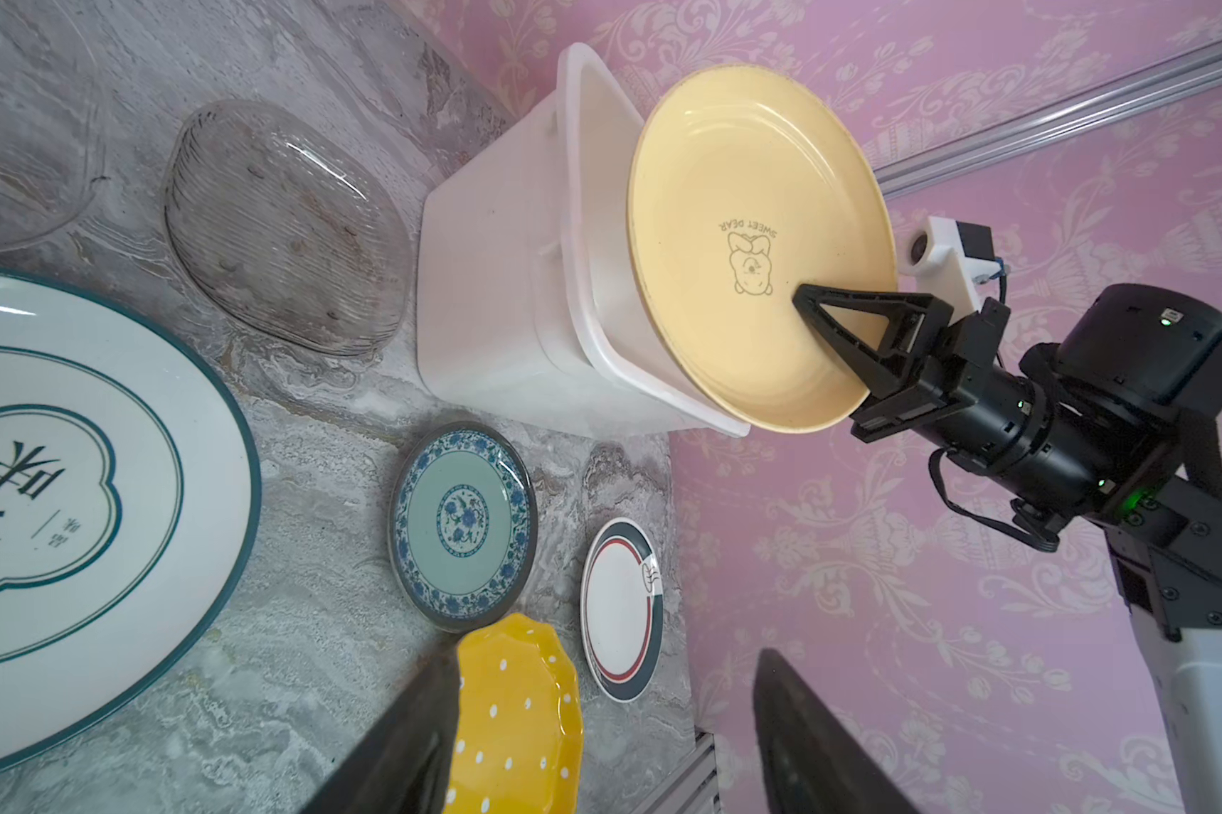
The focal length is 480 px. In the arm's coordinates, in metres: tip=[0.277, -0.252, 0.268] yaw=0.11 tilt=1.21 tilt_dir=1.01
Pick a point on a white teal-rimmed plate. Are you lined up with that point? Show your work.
White teal-rimmed plate: pixel (97, 480)
Where the gripper would land, going straight down: (128, 637)
Gap right in the picture: about -0.024 m
Gap up in the picture: about 0.063 m
Picture right, in the arm's axes = (cos(yaw), sin(yaw)) = (cos(0.11), sin(0.11)) = (0.994, 0.110)
Picture up, in the arm's axes = (-sin(yaw), cos(yaw)) = (-0.110, 0.994)
Move = gap right * picture right + gap up * picture up = -0.024 * (0.994, 0.110) + 0.063 * (-0.110, 0.994) = (-0.031, 0.060) m
Goal = tip + move = (0.277, -0.252) + (-0.031, 0.060) = (0.246, -0.192) m
Distance to move = sqrt((-0.031)^2 + 0.060^2) = 0.068 m
Lined up (within 0.02 m)? 0.068 >= 0.02, so no
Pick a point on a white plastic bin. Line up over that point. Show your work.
White plastic bin: pixel (538, 344)
Where the gripper would land, going straight down: (128, 637)
Gap right in the picture: about 0.126 m
Gap up in the picture: about 0.158 m
Picture right, in the arm's axes = (cos(yaw), sin(yaw)) = (cos(0.11), sin(0.11)) = (0.994, 0.110)
Picture up, in the arm's axes = (-sin(yaw), cos(yaw)) = (-0.110, 0.994)
Move = gap right * picture right + gap up * picture up = 0.126 * (0.994, 0.110) + 0.158 * (-0.110, 0.994) = (0.108, 0.171) m
Goal = tip + move = (0.277, -0.252) + (0.108, 0.171) = (0.385, -0.081) m
Distance to move = sqrt(0.108^2 + 0.171^2) = 0.202 m
Lined up to begin with (within 0.02 m)? 0.202 >= 0.02, so no
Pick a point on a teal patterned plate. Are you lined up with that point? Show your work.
Teal patterned plate: pixel (463, 510)
Where the gripper would land, going straight down: (128, 637)
Gap right in the picture: about 0.191 m
Gap up in the picture: about 0.078 m
Picture right, in the arm's axes = (cos(yaw), sin(yaw)) = (cos(0.11), sin(0.11)) = (0.994, 0.110)
Picture up, in the arm's axes = (-sin(yaw), cos(yaw)) = (-0.110, 0.994)
Move = gap right * picture right + gap up * picture up = 0.191 * (0.994, 0.110) + 0.078 * (-0.110, 0.994) = (0.181, 0.099) m
Goal = tip + move = (0.277, -0.252) + (0.181, 0.099) = (0.458, -0.153) m
Distance to move = sqrt(0.181^2 + 0.099^2) = 0.206 m
Lined up (within 0.02 m)? 0.206 >= 0.02, so no
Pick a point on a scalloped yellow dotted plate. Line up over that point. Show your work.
Scalloped yellow dotted plate: pixel (520, 732)
Where the gripper would land, going straight down: (128, 637)
Gap right in the picture: about 0.268 m
Gap up in the picture: about -0.084 m
Picture right, in the arm's axes = (cos(yaw), sin(yaw)) = (cos(0.11), sin(0.11)) = (0.994, 0.110)
Picture up, in the arm's axes = (-sin(yaw), cos(yaw)) = (-0.110, 0.994)
Move = gap right * picture right + gap up * picture up = 0.268 * (0.994, 0.110) + (-0.084) * (-0.110, 0.994) = (0.276, -0.054) m
Goal = tip + move = (0.277, -0.252) + (0.276, -0.054) = (0.553, -0.306) m
Distance to move = sqrt(0.276^2 + (-0.054)^2) = 0.281 m
Lined up to begin with (within 0.02 m)? 0.281 >= 0.02, so no
